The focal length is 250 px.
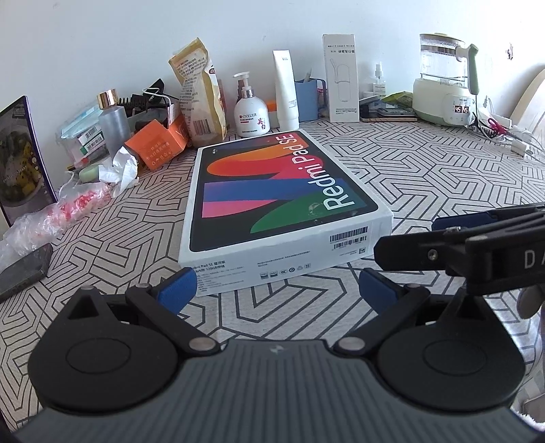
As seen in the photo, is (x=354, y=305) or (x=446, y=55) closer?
(x=354, y=305)

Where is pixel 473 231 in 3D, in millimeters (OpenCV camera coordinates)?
(78, 8, 78)

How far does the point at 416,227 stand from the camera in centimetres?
23.5

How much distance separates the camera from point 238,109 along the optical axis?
0.517m

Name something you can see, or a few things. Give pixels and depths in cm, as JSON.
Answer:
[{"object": "orange box", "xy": [155, 144], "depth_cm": 42.9}, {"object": "snack bag", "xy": [199, 98], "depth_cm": 42.4}, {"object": "white Redmi Pad SE box", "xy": [279, 191], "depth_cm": 24.7}]

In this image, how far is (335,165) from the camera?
28.0 centimetres

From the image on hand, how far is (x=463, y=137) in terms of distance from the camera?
44.3 centimetres

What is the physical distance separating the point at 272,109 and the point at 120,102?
37.6cm

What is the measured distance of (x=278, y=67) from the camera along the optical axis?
1.509 feet

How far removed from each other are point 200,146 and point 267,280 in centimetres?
37.4

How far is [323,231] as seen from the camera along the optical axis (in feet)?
0.620

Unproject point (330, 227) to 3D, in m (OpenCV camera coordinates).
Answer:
(0.042, 0.013, 0.191)

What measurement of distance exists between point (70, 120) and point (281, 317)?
556mm

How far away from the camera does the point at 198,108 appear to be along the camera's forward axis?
0.436m

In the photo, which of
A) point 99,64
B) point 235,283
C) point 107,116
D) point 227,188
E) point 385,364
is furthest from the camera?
point 99,64

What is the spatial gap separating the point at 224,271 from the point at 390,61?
724 mm

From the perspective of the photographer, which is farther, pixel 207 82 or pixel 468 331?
pixel 207 82

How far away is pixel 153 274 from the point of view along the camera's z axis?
22.2 cm
